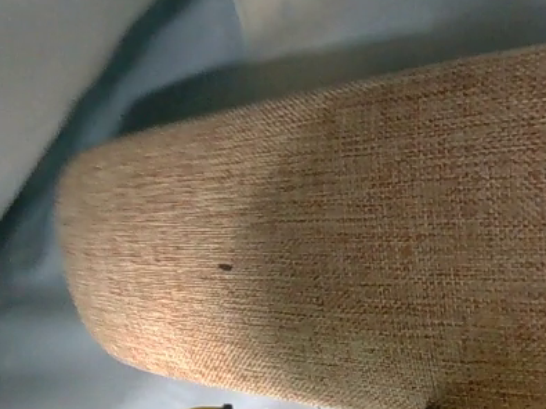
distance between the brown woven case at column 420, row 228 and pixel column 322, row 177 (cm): 2
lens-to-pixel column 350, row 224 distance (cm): 10
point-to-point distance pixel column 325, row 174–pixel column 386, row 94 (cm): 2
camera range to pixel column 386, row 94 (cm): 10
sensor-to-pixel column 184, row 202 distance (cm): 12
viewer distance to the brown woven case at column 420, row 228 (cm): 9
